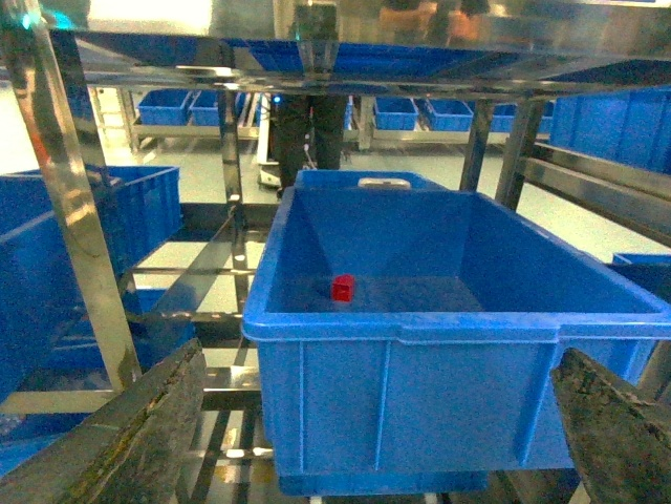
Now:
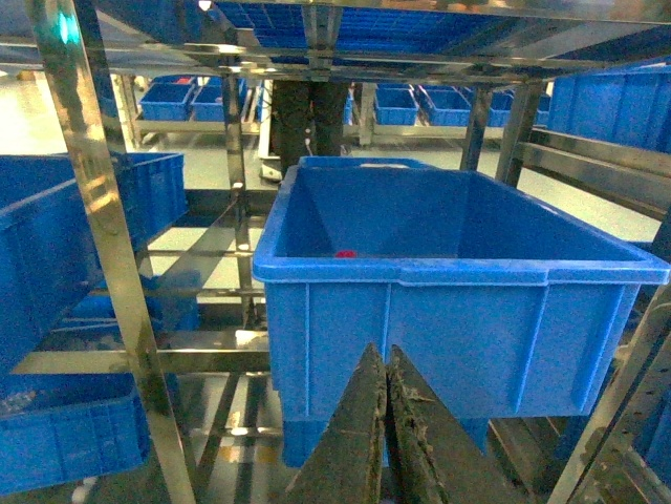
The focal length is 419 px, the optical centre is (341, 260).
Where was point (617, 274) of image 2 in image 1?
[630, 329]
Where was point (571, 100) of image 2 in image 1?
[575, 110]
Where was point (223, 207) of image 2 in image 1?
[220, 222]
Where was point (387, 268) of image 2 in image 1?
[386, 325]
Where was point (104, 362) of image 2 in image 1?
[90, 402]
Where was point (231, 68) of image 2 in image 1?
[226, 86]
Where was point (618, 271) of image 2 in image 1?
[631, 326]
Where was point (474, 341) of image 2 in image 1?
[478, 397]
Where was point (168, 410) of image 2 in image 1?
hidden
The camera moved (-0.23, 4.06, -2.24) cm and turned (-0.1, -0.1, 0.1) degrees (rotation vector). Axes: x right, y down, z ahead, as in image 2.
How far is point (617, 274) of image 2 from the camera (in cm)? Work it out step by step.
Same point in image 1: (630, 329)
Lens distortion: small
With the camera's turn undone = (630, 329) rotated by (0.1, 0.1, -0.1) degrees = (631, 328)
Parallax in y = 328 - 274 = 54 px
Pixels from centre = 328 - 260 = 68 px
Depth = (focal length × move down - pixels from centre × move ahead) / parallax = (419 × 4.06 - 68 × (-2.24)) / 54 = (1701.14 - (-152.32)) / 54 = 1853.46 / 54 = 34.3 cm
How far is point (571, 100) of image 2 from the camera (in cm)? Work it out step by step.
Same point in image 1: (575, 110)
Lens distortion: small
With the camera's turn undone = (575, 110) rotated by (0.1, 0.1, -0.1) degrees = (576, 109)
Parallax in y = 109 - 100 = 9 px, too small to triangulate
Depth ≈ 107.2 cm
